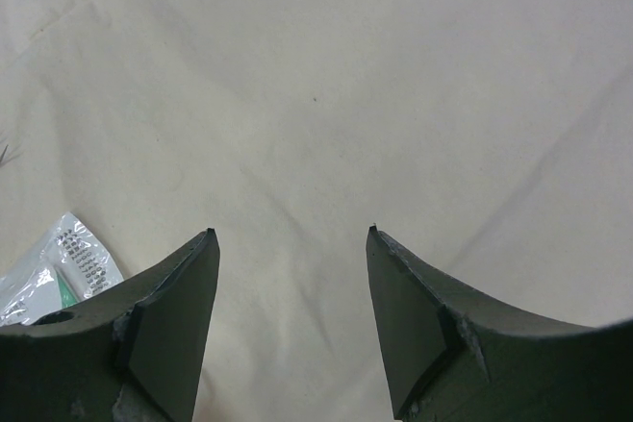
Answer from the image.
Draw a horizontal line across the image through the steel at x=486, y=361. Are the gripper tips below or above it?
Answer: above
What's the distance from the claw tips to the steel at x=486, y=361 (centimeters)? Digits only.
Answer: 9.7
